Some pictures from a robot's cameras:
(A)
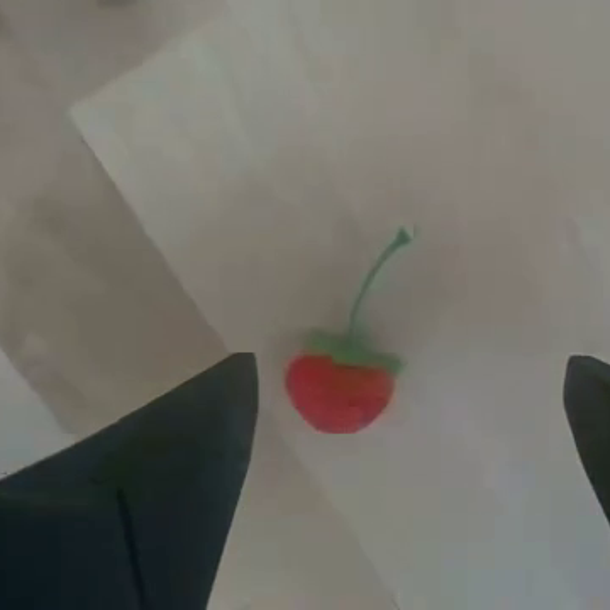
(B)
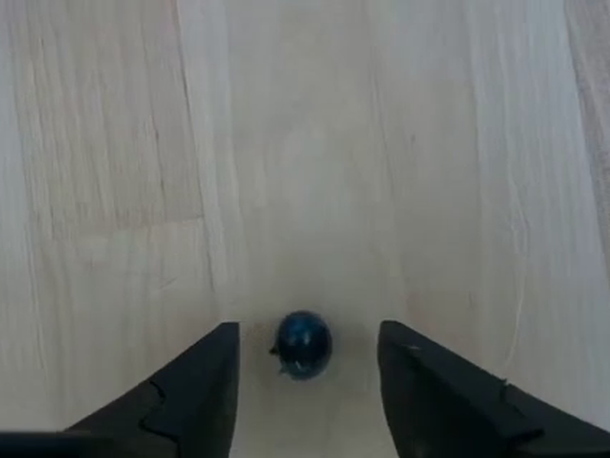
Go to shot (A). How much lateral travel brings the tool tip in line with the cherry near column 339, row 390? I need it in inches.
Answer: left by 0.6
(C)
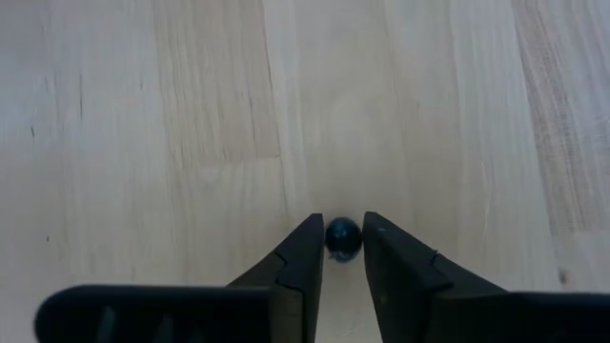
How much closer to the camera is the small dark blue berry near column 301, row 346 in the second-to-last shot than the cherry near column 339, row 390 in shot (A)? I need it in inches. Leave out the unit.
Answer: 1.2
